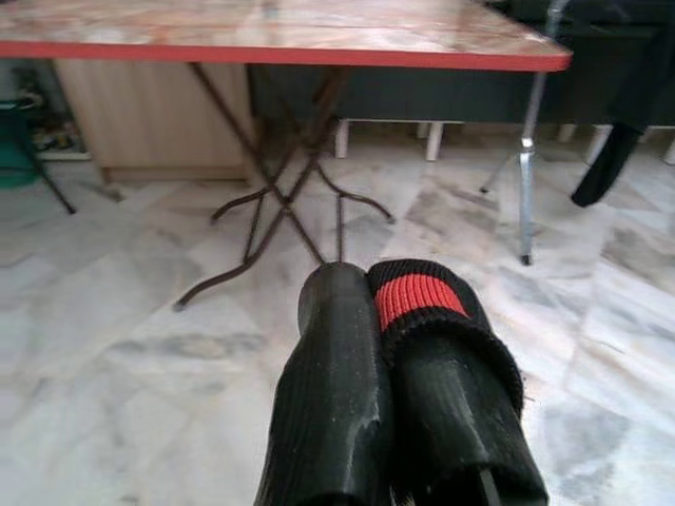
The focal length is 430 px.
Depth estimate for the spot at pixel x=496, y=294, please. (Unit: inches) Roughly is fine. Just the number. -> 47
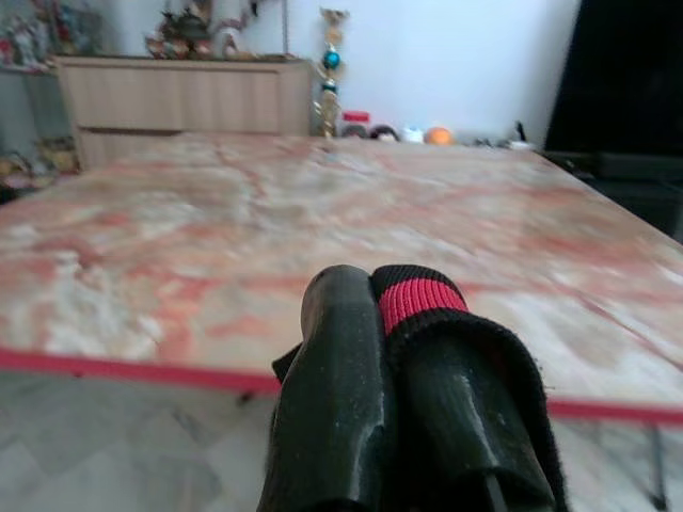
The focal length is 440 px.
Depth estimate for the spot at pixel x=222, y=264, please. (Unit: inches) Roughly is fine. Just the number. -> 17
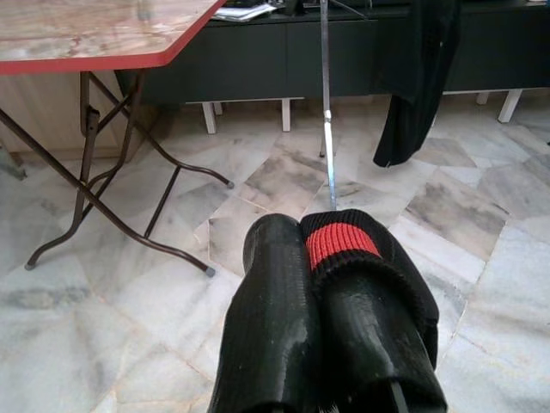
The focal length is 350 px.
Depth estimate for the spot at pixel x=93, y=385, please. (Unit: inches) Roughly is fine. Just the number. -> 32
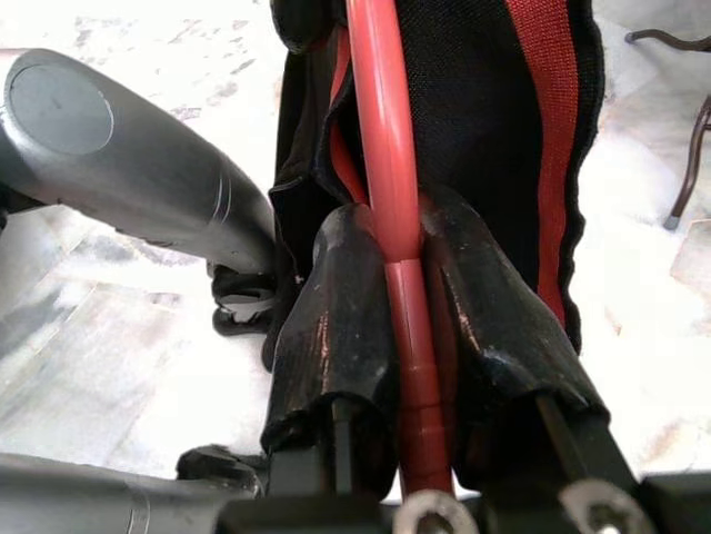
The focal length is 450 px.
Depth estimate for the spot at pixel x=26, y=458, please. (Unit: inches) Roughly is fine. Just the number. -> 10
